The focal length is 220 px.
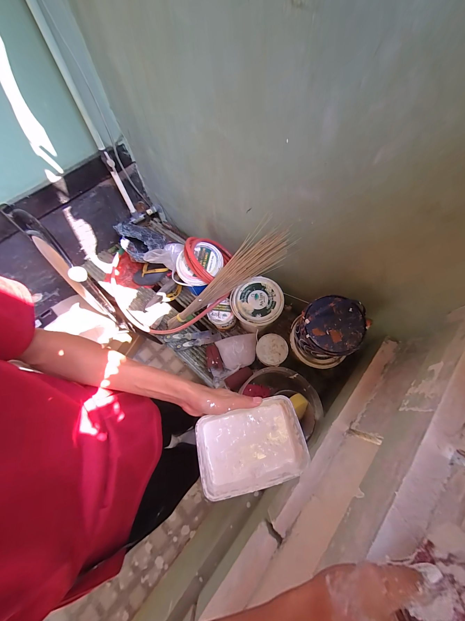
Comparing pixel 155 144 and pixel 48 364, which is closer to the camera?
pixel 48 364

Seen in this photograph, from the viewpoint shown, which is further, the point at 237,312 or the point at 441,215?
the point at 237,312

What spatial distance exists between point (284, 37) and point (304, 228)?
33.4 centimetres

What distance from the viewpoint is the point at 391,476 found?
31.4 centimetres

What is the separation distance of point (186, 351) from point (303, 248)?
0.601 metres

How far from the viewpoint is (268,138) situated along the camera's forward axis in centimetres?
49.2

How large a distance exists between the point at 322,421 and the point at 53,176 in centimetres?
116.6

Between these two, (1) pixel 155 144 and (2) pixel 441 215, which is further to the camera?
(1) pixel 155 144

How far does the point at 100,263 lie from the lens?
1.110 m

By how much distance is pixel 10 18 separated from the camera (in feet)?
1.707

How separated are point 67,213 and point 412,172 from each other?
1.071m

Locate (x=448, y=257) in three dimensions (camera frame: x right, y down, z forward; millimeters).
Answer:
(396, -97, 400)

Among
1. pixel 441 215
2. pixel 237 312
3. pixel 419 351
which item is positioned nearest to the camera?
pixel 441 215

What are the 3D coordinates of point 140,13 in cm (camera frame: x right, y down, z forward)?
(-15.9, -51.2, 37.6)

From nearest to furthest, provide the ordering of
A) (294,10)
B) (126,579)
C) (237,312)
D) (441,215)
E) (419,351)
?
(294,10) < (441,215) < (419,351) < (237,312) < (126,579)

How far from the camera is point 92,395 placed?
37.8 centimetres

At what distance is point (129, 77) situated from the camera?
610mm

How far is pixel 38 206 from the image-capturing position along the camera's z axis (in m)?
0.763

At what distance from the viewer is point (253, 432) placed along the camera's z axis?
38.6 centimetres

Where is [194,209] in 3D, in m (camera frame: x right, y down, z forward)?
(-0.160, -0.423, 0.916)

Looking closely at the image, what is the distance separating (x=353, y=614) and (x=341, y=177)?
582 millimetres

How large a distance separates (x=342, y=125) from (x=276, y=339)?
0.570 meters

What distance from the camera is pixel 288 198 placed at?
53.7 centimetres
